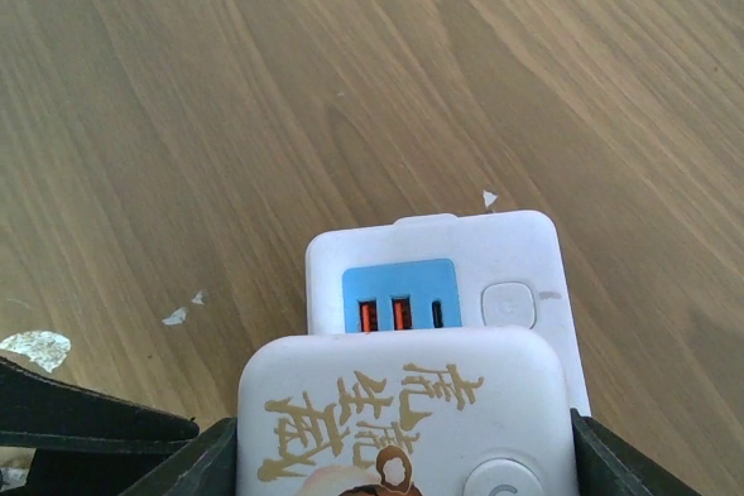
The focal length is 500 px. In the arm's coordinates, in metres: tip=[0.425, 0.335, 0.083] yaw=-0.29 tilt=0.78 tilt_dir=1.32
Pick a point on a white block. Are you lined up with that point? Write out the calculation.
White block: at (404, 403)
Going straight down, the gripper lands at: (408, 446)
Error right in the image ≈ 0.000 m
Error up in the image ≈ 0.006 m
Image right, in the arm's axes = (cos(yaw), sin(yaw)) = (cos(-0.29), sin(-0.29)) = (0.958, -0.286)
Image up, in the arm's axes = (-sin(yaw), cos(yaw)) = (0.286, 0.958)
Move = error right * image right + error up * image up = 0.000 * (0.958, -0.286) + 0.006 * (0.286, 0.958) = (0.002, 0.006) m
New position = tip + move = (0.425, 0.335) + (0.002, 0.006) = (0.427, 0.341) m
Distance to move = sqrt(0.002^2 + 0.006^2) = 0.006 m
Lined up (within 0.02 m)? 0.006 < 0.02, so yes
